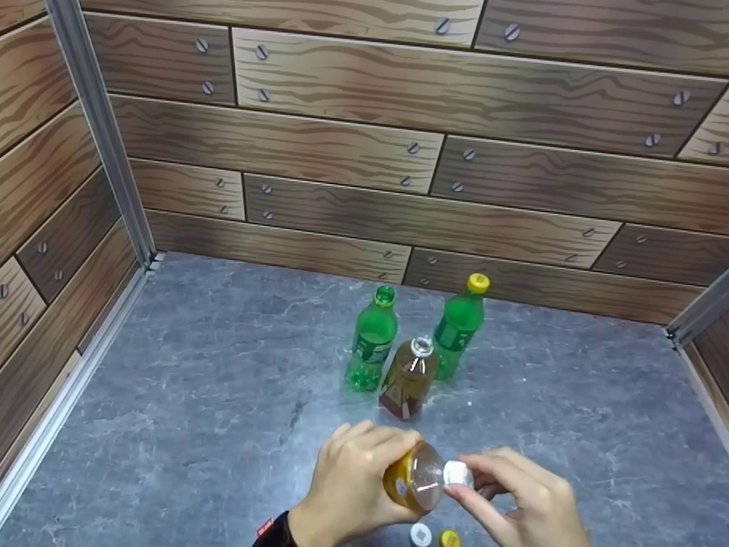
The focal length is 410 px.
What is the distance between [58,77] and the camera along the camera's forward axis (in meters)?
0.590

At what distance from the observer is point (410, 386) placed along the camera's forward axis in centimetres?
65.8

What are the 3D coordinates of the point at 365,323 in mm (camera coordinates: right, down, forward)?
(0, 77, 640)

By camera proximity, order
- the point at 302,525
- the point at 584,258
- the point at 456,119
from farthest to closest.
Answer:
the point at 584,258 > the point at 456,119 > the point at 302,525

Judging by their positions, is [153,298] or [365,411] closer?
[365,411]

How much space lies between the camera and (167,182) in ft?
2.605

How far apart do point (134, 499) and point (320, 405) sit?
309 mm

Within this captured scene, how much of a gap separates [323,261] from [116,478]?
54.3cm

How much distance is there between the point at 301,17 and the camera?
570mm

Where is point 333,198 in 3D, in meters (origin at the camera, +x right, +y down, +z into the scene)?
(-0.060, -0.145, 0.793)

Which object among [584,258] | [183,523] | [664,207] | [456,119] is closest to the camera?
[183,523]

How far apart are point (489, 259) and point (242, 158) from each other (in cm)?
52.8

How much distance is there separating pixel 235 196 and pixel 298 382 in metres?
0.383

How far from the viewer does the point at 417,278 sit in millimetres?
932

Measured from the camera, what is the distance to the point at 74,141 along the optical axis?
2.131 feet

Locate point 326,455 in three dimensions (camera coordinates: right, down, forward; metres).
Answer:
(-0.042, 0.198, 0.450)

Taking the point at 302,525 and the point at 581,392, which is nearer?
the point at 302,525

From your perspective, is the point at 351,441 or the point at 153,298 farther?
the point at 153,298

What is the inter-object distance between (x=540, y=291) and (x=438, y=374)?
32.5 cm

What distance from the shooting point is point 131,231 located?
33.23 inches

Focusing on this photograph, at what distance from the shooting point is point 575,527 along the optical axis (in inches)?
15.18

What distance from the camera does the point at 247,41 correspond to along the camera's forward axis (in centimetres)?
60.0

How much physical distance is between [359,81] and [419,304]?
46.4 centimetres
